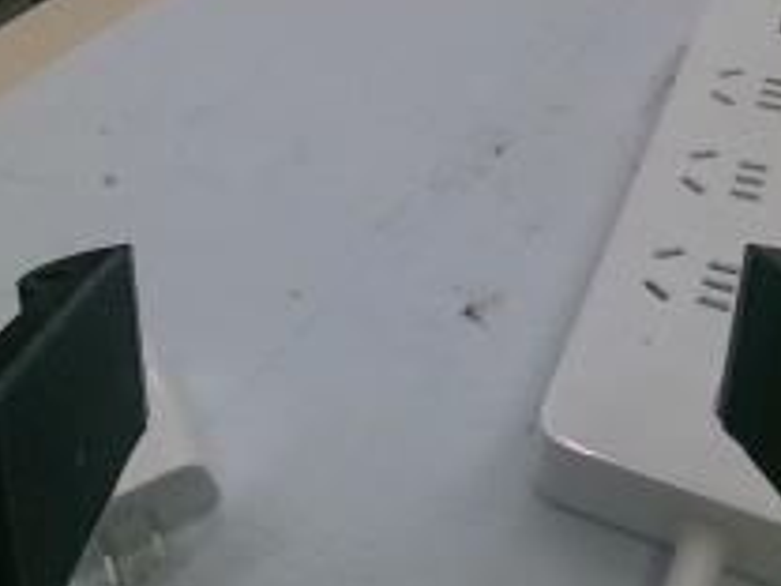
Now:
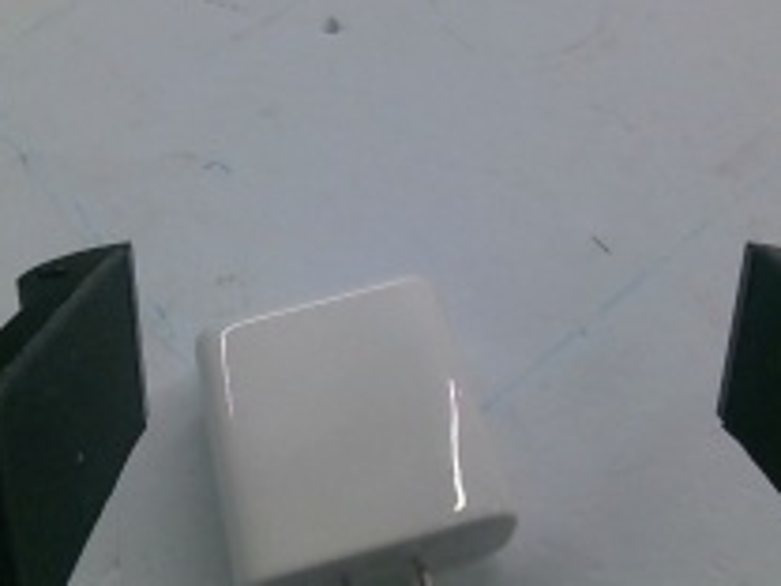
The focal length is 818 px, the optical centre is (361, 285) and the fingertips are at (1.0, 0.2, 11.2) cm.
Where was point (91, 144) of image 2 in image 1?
out of view
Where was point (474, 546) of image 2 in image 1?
[188, 498]
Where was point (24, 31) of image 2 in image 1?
out of view
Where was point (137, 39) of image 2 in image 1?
out of view
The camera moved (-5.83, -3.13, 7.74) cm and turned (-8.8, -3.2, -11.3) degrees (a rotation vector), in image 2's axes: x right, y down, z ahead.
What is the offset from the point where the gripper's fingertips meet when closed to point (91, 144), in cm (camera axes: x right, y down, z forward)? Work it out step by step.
Match in image 1: out of view, so can't triangulate
Depth ≈ 21.5 cm
Right of the camera = (x - centre x) × depth / focal length = (91 - 361) × 21.5 / 818 = -7.1 cm
Down from the camera = (y - centre y) × depth / focal length = (144 - 285) × 21.5 / 818 = -3.7 cm
Offset = (right, down, depth) - fingertips = (-7.1, -3.7, 21.5) - (1.0, 0.2, 11.2) = (-8.1, -3.9, 10.3) cm
If I closed now, would that point be between the fingertips? no
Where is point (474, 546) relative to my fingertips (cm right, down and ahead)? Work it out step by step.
Match in image 1: (188, 498)
Lens distortion: small
Without the rotation = (188, 498) rotated by (8.8, 3.2, 11.3) degrees = (214, 335)
Disparity in x = 214 - 474 = -260 px
Pixels from centre = 214 - 361 = -147 px
Depth = (focal length × move right - pixels from centre × move ahead) / disparity = (818 × (-5.83) - (-147) × 7.74) / (-260) = (-4768.94 - (-1137.78)) / (-260) = -3631.16 / (-260) = 14.0 cm
Right of the camera = (x - centre x) × depth / focal length = (474 - 361) × 14.0 / 818 = 1.9 cm
Down from the camera = (y - centre y) × depth / focal length = (546 - 285) × 14.0 / 818 = 4.5 cm
Offset = (right, down, depth) - fingertips = (1.9, 4.5, 14.0) - (1.0, 0.2, 11.2) = (0.9, 4.3, 2.8) cm
If I closed now, would that point be between the fingertips? no
